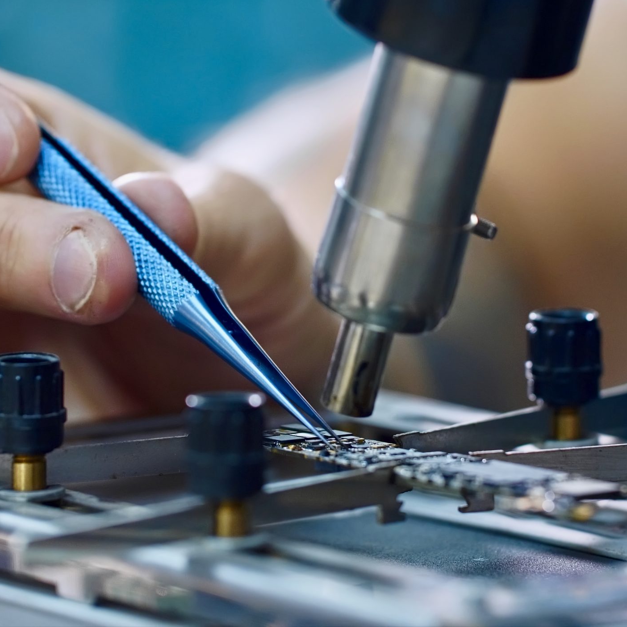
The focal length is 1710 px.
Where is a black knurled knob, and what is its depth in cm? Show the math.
Location: (225, 444)
Opposite edges: (225, 393), (226, 499)
Apparent size = √((226 - 225)² + (499 - 393)²) = 106 px
True size ≈ 1.3 cm
Distance from the camera = focal length × true size / apparent size = 1710 × 1.3 / 106 = 21.0 cm
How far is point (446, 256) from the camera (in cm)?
22.6
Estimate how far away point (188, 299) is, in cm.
28.0
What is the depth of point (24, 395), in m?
0.249
